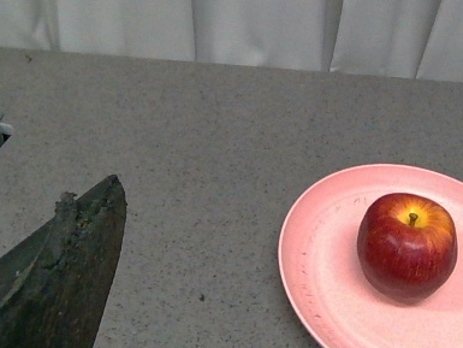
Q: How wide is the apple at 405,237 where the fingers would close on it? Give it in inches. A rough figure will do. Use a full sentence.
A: The apple at 405,237 measures 3 inches across.
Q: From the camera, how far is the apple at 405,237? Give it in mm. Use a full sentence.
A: The apple at 405,237 lies at roughly 357 millimetres from the camera.
